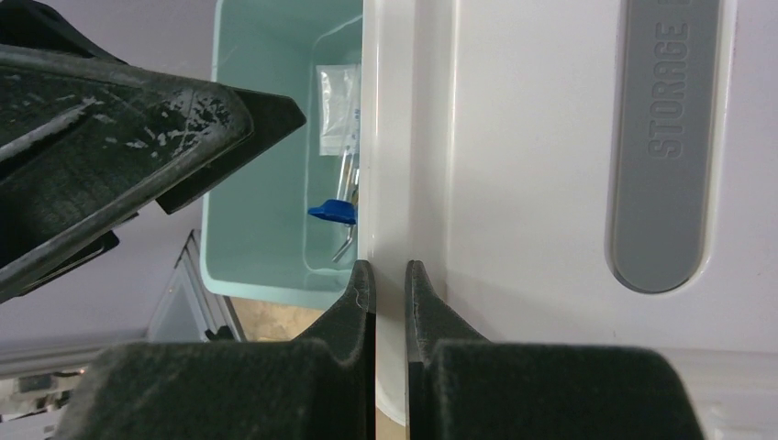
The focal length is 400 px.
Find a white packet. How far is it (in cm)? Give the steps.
Location: (338, 78)
Opposite edges: (338, 65), (341, 154)
Span in the image = sqrt((341 - 338)^2 + (154 - 65)^2) = 89 px
Physical span: about 9.6 cm
Distance = focal length * physical span / span in the image = 400 * 9.6 / 89 = 43.1 cm
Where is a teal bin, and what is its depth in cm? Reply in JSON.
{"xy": [271, 247], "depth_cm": 39.7}
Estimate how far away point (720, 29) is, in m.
0.13
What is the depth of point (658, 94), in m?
0.14
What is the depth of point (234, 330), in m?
0.59
